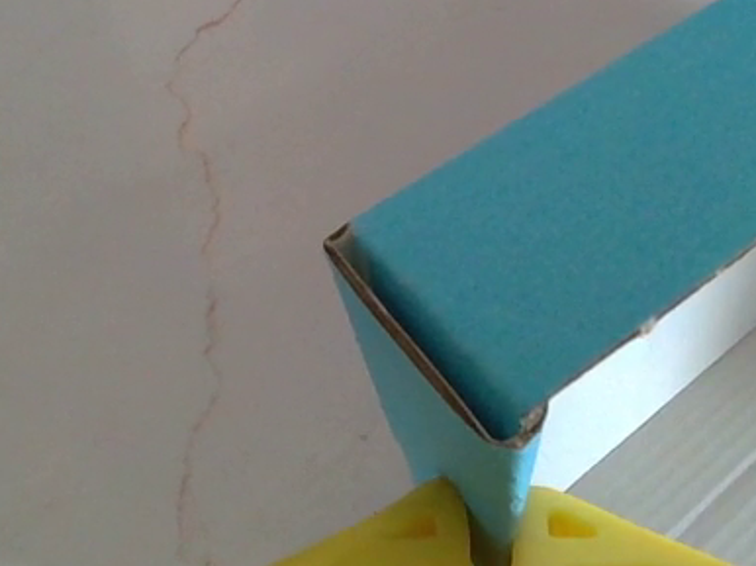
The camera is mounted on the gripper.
Operator: Distance of the thin card paper box at pixel [539, 292] from the gripper fingertips? In inches, please.
Robot: 1.6 inches.
